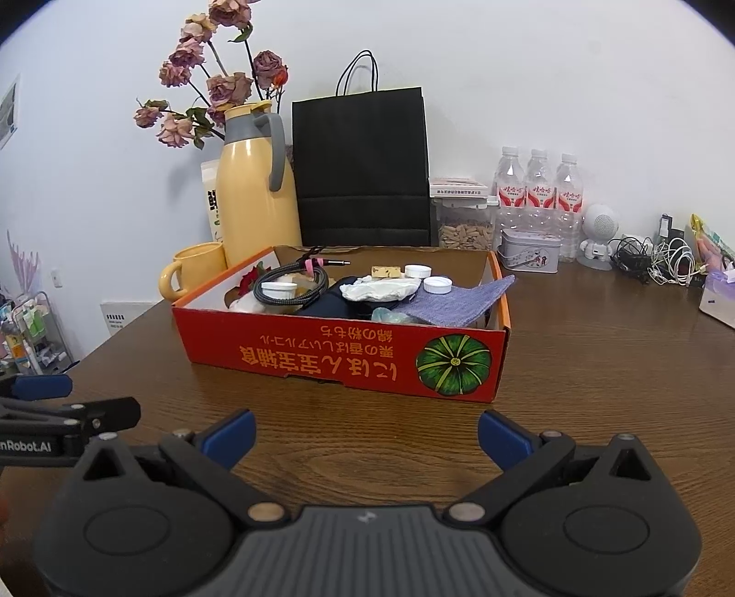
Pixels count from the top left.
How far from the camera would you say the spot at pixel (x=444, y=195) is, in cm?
approx. 51.9 centimetres
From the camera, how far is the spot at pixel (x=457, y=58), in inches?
approx. 20.2 inches
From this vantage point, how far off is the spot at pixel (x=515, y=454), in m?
approx. 0.099 metres
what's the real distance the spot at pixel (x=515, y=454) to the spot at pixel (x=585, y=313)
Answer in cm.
approx. 41.0 centimetres
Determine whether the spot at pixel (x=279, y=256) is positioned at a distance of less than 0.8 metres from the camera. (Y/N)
Y
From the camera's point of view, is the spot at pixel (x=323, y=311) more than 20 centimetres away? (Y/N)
Y
